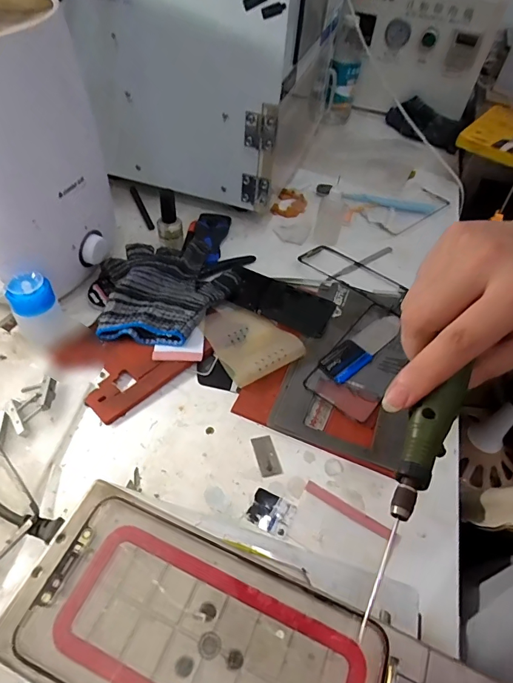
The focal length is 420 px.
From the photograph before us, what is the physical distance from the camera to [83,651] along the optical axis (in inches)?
6.54

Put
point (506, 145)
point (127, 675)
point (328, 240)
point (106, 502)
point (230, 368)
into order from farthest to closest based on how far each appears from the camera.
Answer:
point (506, 145)
point (328, 240)
point (230, 368)
point (106, 502)
point (127, 675)

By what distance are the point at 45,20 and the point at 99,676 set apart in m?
0.441

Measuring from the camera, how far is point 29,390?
1.324 feet

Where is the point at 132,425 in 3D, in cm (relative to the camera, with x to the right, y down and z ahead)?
(-11.6, 7.8, 39.7)

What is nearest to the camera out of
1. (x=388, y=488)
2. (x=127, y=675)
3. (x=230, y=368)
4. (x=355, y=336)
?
(x=127, y=675)

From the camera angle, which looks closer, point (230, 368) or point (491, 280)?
point (491, 280)

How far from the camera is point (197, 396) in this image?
421mm

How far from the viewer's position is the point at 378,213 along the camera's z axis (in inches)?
25.49

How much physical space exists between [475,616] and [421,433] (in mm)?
206

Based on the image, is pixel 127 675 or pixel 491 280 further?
pixel 491 280

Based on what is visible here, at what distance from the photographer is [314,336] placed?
0.468 meters

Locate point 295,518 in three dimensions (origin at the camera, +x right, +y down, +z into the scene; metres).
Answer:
(0.032, 0.147, 0.352)

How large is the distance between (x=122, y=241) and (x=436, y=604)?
535mm

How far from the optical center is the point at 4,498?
0.326 m

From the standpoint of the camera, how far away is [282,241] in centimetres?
59.0

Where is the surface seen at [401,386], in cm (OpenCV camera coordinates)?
(7.3, 2.3, 21.4)

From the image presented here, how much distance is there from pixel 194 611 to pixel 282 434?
228mm

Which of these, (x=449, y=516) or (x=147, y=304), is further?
(x=147, y=304)

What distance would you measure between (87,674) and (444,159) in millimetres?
839

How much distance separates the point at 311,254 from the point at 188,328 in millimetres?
210

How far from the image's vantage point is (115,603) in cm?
17.8

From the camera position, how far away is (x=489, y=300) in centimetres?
20.8
